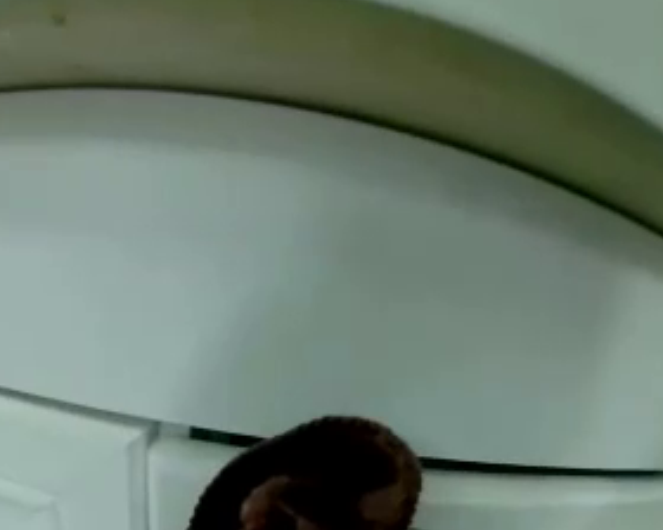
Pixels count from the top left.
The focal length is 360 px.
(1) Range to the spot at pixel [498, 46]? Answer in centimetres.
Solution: Around 6.0 cm.
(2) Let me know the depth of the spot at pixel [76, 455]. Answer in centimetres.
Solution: Around 7.6 cm.
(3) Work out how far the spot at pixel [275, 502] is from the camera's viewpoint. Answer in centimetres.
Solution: Around 8.1 cm.
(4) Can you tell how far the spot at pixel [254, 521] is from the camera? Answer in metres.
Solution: Around 0.079 m.
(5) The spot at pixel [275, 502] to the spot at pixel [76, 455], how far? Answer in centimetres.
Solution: Around 5.8 cm.
